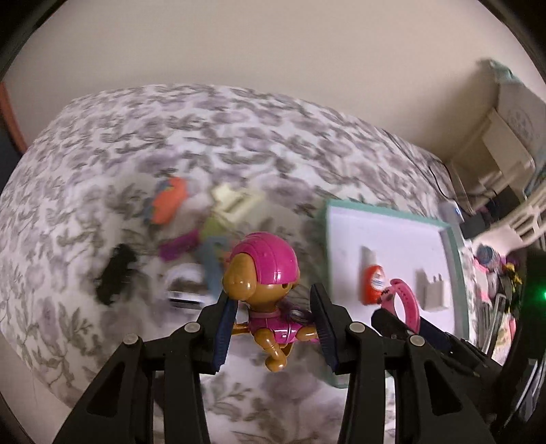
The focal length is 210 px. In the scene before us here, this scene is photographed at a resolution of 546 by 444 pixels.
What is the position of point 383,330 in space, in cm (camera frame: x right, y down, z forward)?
(9.0, 7.7, 14.0)

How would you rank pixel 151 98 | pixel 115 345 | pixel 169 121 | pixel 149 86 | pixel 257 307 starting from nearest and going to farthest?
1. pixel 257 307
2. pixel 115 345
3. pixel 169 121
4. pixel 151 98
5. pixel 149 86

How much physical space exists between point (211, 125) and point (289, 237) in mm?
253

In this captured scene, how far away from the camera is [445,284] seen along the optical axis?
0.231 meters

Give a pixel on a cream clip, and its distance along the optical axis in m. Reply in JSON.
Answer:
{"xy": [235, 202], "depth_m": 0.248}

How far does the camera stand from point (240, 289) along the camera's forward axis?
0.298 feet

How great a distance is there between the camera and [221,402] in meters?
0.170

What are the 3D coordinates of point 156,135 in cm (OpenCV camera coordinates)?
(-21.1, -18.2, 31.0)

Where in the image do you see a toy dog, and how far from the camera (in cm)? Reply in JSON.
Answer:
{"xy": [264, 283], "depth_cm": 9.6}

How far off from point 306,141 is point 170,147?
0.242 metres

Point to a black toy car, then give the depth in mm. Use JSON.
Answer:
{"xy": [115, 273], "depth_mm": 185}

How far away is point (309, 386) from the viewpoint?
0.633 ft

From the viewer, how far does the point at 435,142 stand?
18.44 inches

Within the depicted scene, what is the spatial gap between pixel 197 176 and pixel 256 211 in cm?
10.4

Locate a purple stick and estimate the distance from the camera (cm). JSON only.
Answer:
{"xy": [179, 246], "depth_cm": 22.8}

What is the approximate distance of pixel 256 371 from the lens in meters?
0.193

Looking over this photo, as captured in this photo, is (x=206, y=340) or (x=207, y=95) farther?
(x=207, y=95)

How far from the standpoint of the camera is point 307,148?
1.136 feet

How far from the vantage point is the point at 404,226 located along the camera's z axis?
313 mm

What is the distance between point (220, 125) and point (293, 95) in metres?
0.225

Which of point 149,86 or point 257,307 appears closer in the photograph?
point 257,307

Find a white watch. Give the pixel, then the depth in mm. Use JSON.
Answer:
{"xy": [184, 283], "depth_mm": 221}
